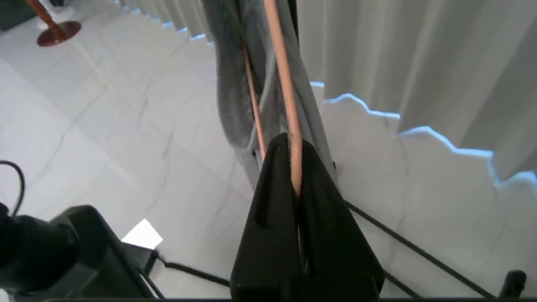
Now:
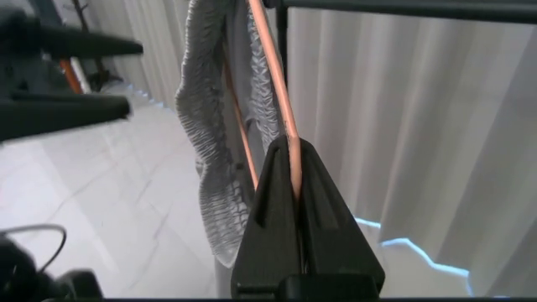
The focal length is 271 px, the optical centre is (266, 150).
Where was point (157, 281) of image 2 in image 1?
[176, 196]
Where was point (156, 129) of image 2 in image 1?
[140, 41]
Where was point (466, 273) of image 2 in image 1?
[490, 154]
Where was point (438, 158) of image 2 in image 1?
[479, 27]
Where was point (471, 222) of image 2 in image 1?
[507, 101]
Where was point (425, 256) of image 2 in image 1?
[447, 142]
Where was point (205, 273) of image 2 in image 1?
[222, 184]
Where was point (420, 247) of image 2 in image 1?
[442, 134]
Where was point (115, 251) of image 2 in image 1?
[129, 173]
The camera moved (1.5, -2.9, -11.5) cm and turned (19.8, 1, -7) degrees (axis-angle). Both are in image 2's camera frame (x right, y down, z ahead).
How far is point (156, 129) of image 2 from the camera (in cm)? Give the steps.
Match in image 1: (140, 41)
Lens distortion: small
With the camera's turn undone = (140, 41) rotated by (-19.8, -1, 7) degrees = (152, 126)
Disparity in x = 152 − 156 = -4 px, too small to triangulate
Estimated depth ≈ 239.7 cm
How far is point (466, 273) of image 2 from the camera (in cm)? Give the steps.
Match in image 1: (490, 154)
Lens distortion: too large to triangulate
Estimated depth ≈ 112.4 cm
